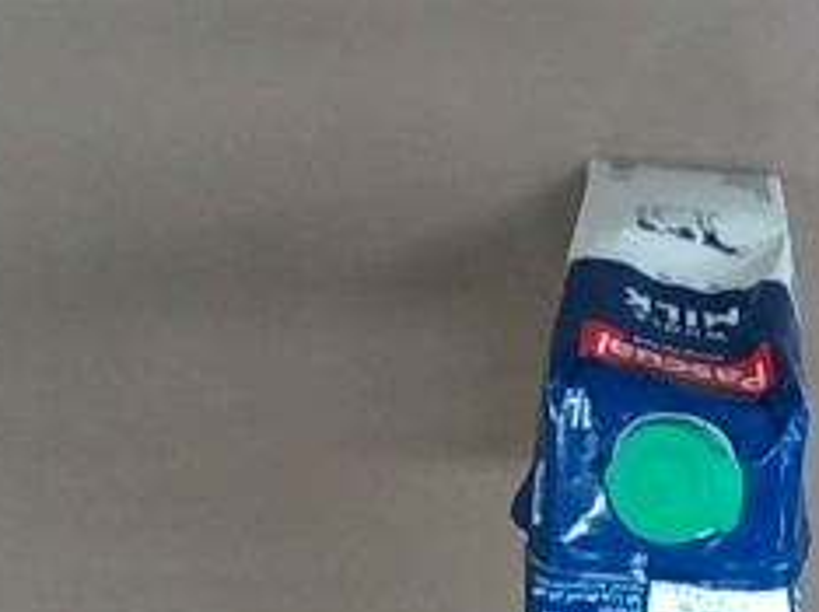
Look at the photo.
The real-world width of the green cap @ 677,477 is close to 3 cm.
